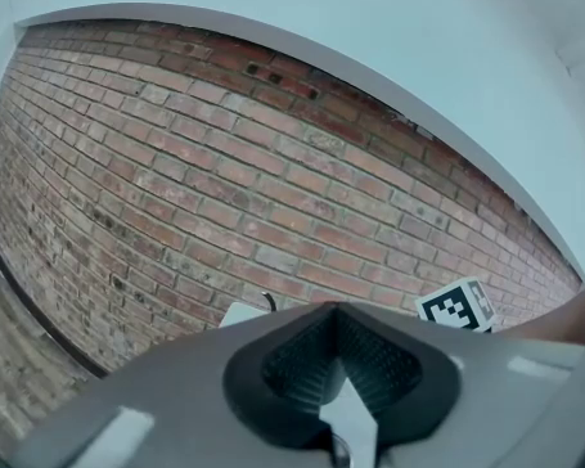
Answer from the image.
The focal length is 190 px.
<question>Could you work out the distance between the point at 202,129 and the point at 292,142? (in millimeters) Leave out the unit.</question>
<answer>235</answer>
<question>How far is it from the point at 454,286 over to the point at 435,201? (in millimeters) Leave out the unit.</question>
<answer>437</answer>
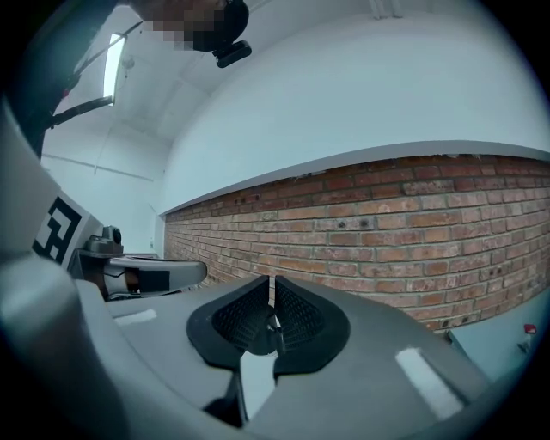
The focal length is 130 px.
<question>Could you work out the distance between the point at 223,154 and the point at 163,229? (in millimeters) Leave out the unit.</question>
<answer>2113</answer>
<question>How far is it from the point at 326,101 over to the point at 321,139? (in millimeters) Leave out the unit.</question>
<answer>180</answer>
